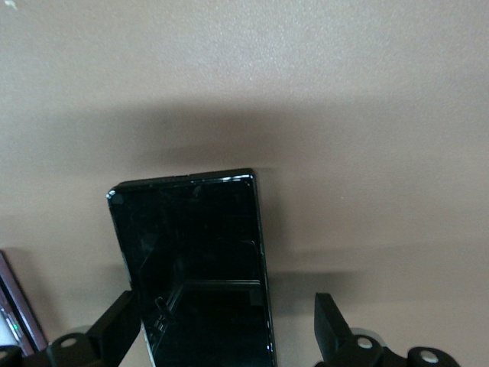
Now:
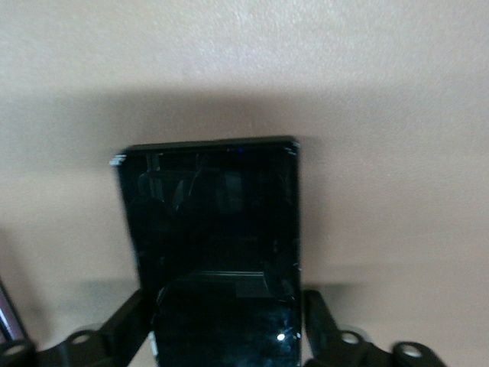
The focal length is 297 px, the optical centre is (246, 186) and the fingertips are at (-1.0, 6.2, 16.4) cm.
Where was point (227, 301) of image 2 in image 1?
[210, 303]
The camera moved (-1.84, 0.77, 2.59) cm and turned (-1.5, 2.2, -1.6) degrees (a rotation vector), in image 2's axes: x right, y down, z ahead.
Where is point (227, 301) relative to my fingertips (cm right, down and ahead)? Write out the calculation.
Same point in image 1: (210, 303)
Lens distortion: small
Without the rotation = (210, 303) rotated by (1.5, -2.2, 1.6) degrees = (196, 294)
Parallax in x = 196 − 227 = -31 px
Pixels from centre = 196 − 246 = -50 px
Depth = (focal length × move right − pixels from centre × move ahead) ÷ parallax = (297 × (-1.84) − (-50) × 2.59) ÷ (-31) = (-546.48 − (-129.5)) ÷ (-31) = -416.98 ÷ (-31) = 13.5 cm
Right of the camera = (x − centre x) × depth ÷ focal length = (227 − 246) × 13.5 ÷ 297 = -0.9 cm
Down from the camera = (y − centre y) × depth ÷ focal length = (301 − 186) × 13.5 ÷ 297 = 5.2 cm
Offset = (right, down, depth) − fingertips = (-0.9, 5.2, 13.5) − (-1.0, 6.2, 16.4) = (0.1, -1.0, -2.9) cm
Would the fingertips close on that exact spot? maybe
